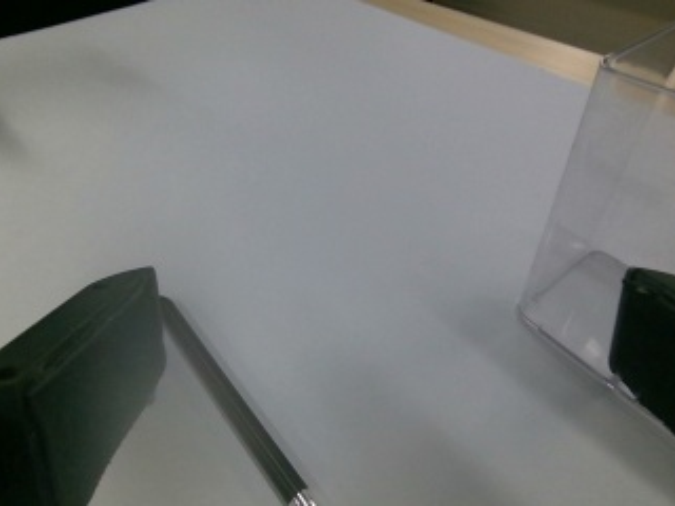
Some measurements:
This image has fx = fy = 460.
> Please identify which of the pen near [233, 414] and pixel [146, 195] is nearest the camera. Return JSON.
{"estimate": "pen near [233, 414]"}
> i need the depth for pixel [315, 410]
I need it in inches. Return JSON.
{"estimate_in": 6.2}
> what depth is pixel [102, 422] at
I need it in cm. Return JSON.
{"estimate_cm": 6.6}
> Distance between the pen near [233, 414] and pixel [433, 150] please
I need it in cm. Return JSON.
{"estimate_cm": 18.3}
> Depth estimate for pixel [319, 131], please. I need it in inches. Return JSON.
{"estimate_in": 11.3}
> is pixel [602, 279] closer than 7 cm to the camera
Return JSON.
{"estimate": false}
